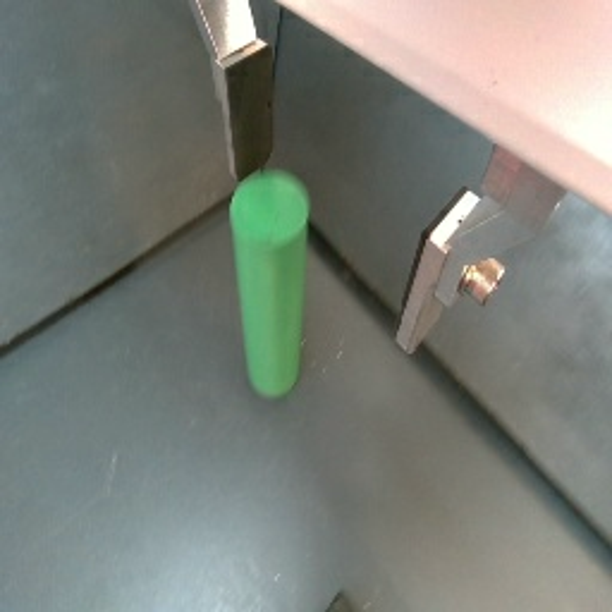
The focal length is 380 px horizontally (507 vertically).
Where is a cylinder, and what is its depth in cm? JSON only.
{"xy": [268, 211], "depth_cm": 15.4}
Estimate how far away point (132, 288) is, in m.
0.260
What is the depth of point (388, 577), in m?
0.185
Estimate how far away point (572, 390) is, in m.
0.196
